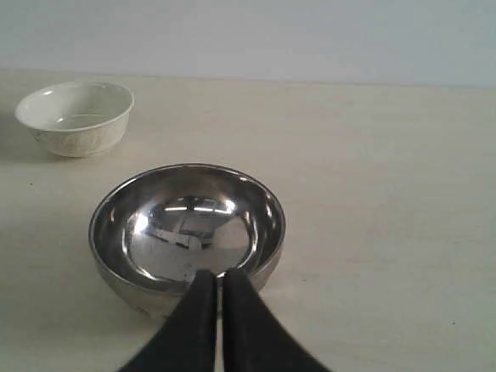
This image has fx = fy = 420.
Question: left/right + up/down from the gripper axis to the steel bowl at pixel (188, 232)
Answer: 1.0 inches left / 3.4 inches down

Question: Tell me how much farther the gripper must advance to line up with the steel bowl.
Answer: 8.4 inches

